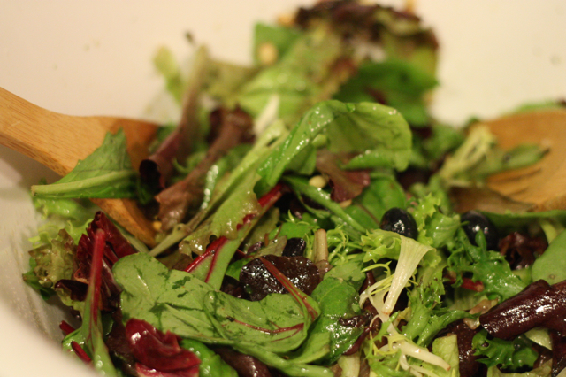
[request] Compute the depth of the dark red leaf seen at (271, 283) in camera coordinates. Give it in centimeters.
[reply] 16.1 centimeters.
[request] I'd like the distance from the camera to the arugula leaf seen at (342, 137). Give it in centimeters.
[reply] 20.0 centimeters.
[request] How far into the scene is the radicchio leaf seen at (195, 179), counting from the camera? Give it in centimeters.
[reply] 20.0 centimeters.
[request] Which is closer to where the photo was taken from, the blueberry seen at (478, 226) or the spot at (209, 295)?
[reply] The spot at (209, 295).
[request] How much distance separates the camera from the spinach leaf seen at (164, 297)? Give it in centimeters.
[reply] 15.2 centimeters.
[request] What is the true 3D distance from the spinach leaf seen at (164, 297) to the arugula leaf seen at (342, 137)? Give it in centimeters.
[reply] 9.3 centimeters.
